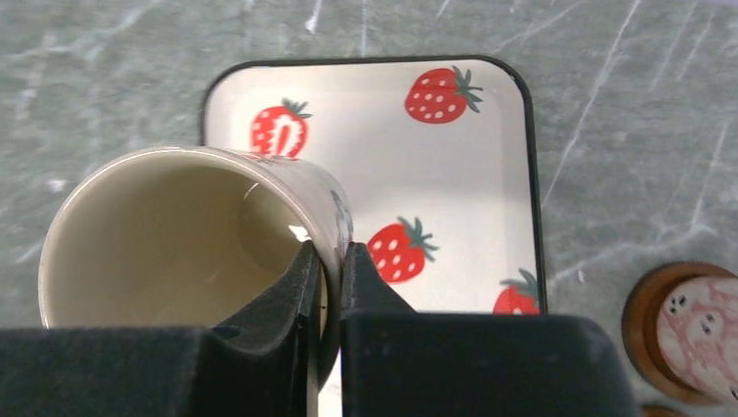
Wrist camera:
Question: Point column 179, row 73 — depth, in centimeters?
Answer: Roughly 36.0 cm from the viewpoint.

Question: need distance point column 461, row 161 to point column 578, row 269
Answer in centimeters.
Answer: Roughly 12.9 cm.

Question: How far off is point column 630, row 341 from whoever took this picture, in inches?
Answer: 13.7 in or so.

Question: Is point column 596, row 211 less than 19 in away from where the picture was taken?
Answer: yes

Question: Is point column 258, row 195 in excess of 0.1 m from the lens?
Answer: yes

